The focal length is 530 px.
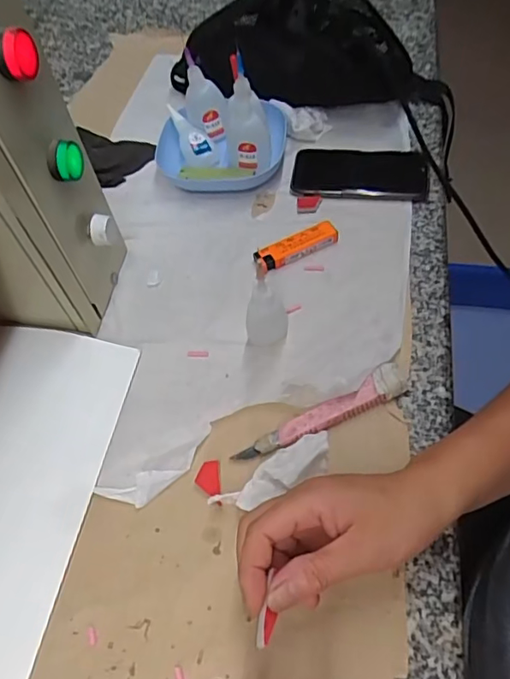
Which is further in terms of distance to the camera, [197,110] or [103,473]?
[197,110]

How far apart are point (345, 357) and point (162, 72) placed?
520mm

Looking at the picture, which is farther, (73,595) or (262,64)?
(262,64)

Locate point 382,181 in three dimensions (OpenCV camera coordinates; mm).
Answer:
(130, -160, 538)

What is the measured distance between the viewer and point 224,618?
34.1 centimetres

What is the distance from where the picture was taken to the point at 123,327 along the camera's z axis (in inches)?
18.75

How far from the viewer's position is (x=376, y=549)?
0.982 ft

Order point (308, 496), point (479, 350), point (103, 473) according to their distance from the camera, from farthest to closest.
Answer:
1. point (479, 350)
2. point (103, 473)
3. point (308, 496)

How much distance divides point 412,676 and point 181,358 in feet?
0.92

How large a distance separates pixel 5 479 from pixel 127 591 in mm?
124

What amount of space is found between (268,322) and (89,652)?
265 mm

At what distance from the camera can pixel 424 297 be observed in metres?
0.47

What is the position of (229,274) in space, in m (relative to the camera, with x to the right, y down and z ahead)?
(-0.024, -0.061, 0.500)

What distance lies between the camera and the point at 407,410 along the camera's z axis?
0.41 meters

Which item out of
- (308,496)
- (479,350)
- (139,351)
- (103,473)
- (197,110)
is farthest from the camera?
(479,350)

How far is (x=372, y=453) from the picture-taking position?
0.39m

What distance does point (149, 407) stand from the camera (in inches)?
16.99

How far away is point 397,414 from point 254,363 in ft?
0.40

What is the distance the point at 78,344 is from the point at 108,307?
0.173ft

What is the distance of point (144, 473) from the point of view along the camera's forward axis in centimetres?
38.5

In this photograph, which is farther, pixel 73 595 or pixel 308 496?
pixel 73 595

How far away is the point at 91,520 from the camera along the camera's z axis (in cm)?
38.3

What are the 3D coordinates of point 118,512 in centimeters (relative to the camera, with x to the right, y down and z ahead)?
(-9.9, 12.6, 38.4)
